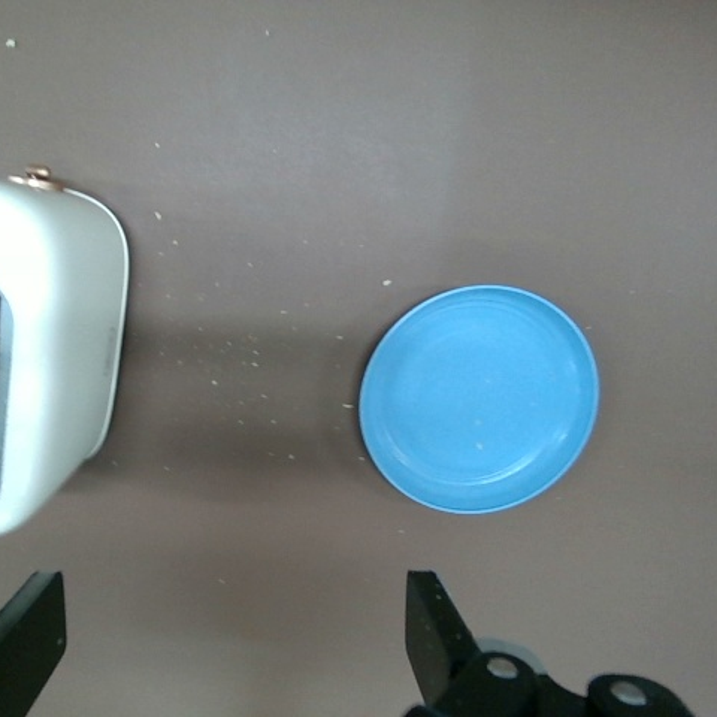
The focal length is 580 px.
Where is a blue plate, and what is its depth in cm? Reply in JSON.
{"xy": [480, 395], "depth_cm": 49.7}
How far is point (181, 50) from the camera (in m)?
0.445
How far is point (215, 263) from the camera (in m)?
0.480
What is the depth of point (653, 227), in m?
0.472
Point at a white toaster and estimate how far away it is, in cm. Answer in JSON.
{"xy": [51, 344], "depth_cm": 34.0}
